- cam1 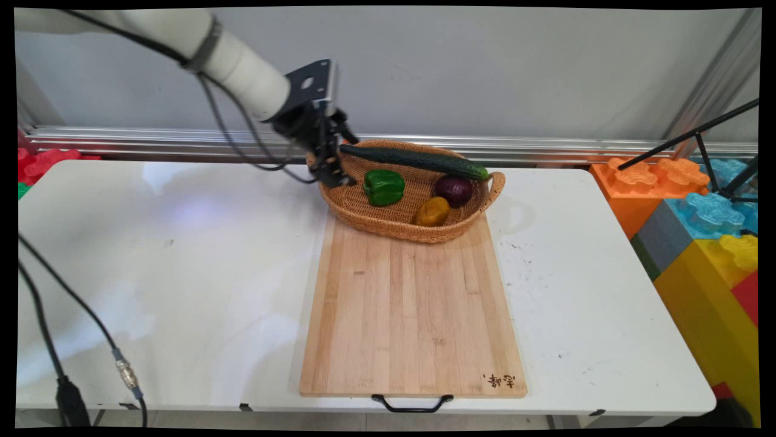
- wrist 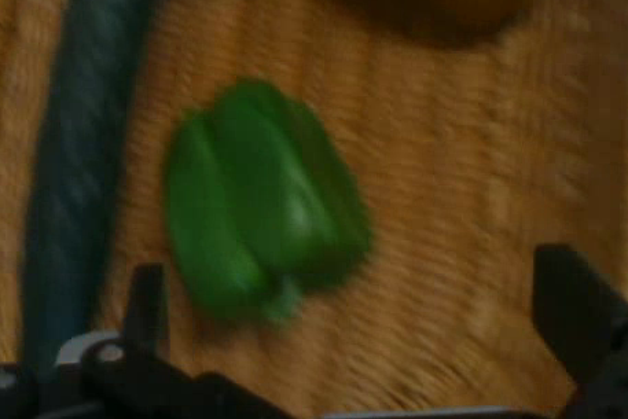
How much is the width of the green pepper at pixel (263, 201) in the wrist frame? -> 75 mm
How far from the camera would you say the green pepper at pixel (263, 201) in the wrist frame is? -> 302 mm
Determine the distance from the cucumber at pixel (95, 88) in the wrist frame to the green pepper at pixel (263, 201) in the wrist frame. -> 73 mm
